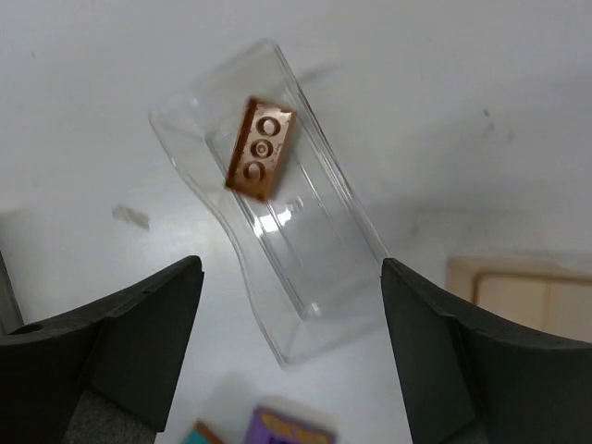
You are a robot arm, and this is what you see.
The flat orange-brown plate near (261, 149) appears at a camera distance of 9.4 inches.
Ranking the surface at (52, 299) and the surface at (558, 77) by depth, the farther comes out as the surface at (52, 299).
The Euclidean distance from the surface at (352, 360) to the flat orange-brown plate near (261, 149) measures 6.2 inches.
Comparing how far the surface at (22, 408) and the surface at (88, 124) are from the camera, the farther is the surface at (88, 124).
